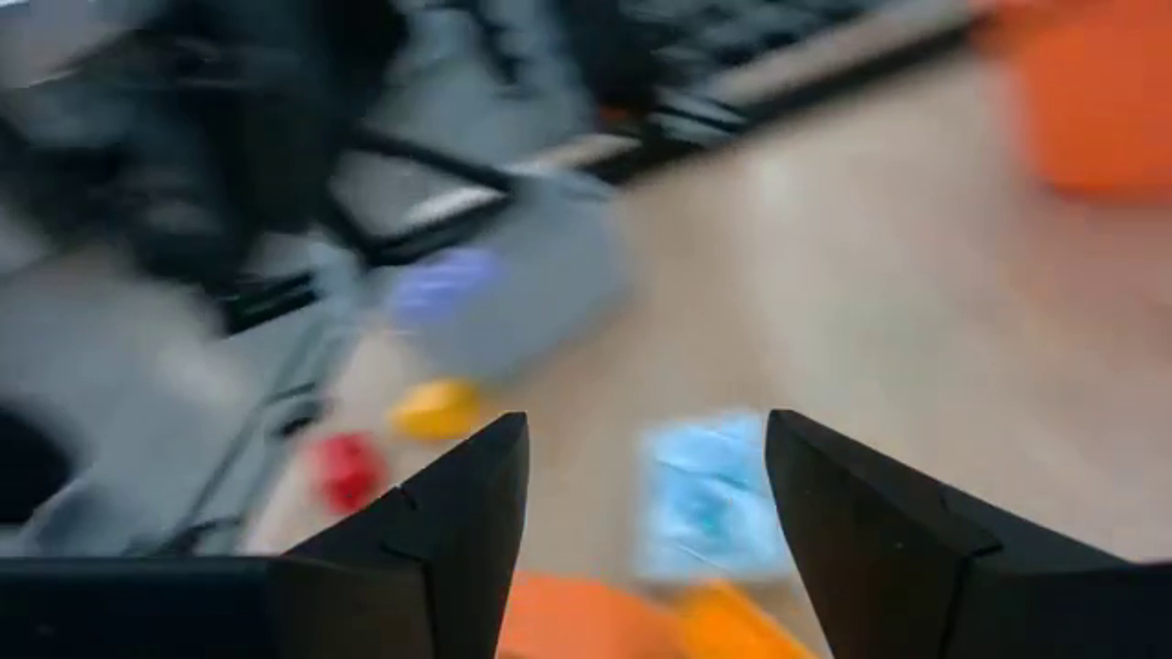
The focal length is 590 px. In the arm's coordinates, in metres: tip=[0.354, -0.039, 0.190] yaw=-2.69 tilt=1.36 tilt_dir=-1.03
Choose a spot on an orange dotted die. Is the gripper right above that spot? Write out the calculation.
Orange dotted die: pixel (348, 460)
Spot straight below the gripper: below the picture
Offset right in the picture ≈ -0.267 m
Offset up in the picture ≈ 0.226 m
Picture right, in the arm's axes = (cos(yaw), sin(yaw)) = (cos(-2.69), sin(-2.69)) = (-0.900, -0.436)
Picture up, in the arm's axes = (-sin(yaw), cos(yaw)) = (0.436, -0.900)
Move = offset right · picture right + offset up · picture up = -0.267 · (-0.900, -0.436) + 0.226 · (0.436, -0.900) = (0.339, -0.087) m
Goal = tip + move = (0.354, -0.039) + (0.339, -0.087) = (0.693, -0.126) m
Distance to move = √(0.339² + (-0.087)²) = 0.350 m
Lined up (within 0.02 m)? 0.350 ≥ 0.02, so no
